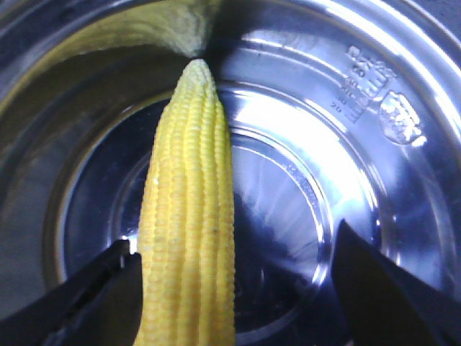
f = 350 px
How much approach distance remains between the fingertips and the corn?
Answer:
1.6 inches.
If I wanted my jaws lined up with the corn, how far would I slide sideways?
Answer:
Left: 0.9 inches.
